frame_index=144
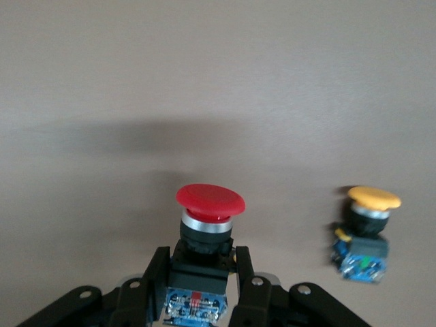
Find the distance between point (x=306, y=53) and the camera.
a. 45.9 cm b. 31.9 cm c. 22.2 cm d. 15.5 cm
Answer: c
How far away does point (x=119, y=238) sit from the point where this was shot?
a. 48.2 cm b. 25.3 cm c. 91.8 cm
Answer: b
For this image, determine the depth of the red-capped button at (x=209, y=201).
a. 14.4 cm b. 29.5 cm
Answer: a
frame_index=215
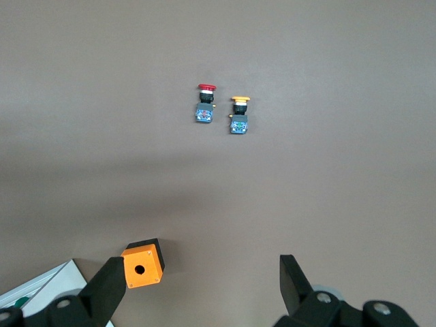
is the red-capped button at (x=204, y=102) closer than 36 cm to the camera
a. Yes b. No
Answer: b
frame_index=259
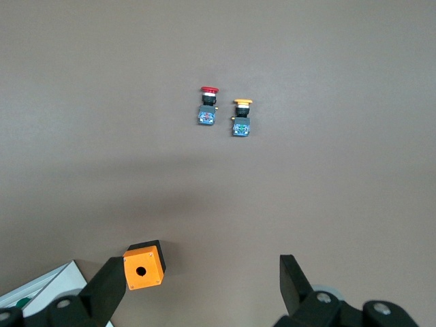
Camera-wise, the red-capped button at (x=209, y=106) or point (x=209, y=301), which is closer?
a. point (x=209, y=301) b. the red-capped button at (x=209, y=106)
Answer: b
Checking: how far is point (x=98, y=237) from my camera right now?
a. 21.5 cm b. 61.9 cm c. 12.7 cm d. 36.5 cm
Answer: b
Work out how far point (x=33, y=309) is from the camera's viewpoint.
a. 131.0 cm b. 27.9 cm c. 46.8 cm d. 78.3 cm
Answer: c
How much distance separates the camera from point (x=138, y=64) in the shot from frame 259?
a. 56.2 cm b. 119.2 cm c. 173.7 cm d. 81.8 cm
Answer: a
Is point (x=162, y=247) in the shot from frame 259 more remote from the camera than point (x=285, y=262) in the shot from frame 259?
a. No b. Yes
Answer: b
